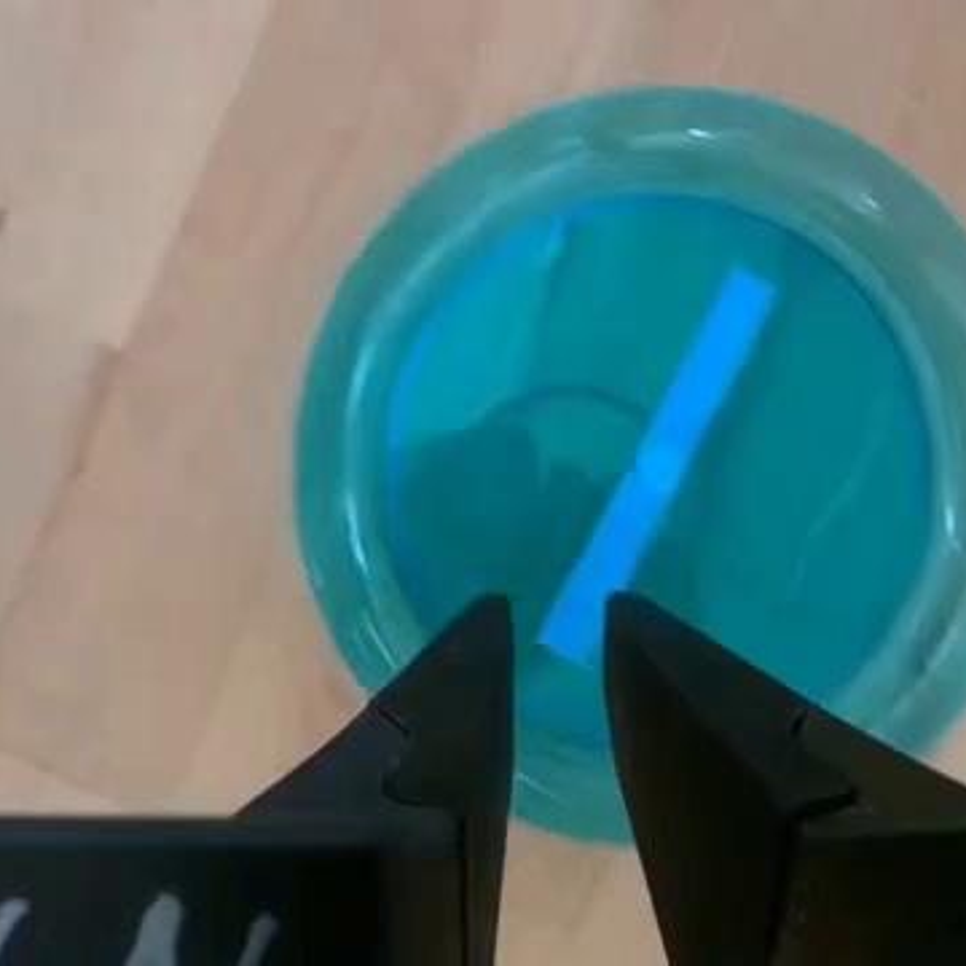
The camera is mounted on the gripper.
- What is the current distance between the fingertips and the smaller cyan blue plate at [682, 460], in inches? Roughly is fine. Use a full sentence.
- The smaller cyan blue plate at [682, 460] sits 4 inches from the gripper's fingertips.
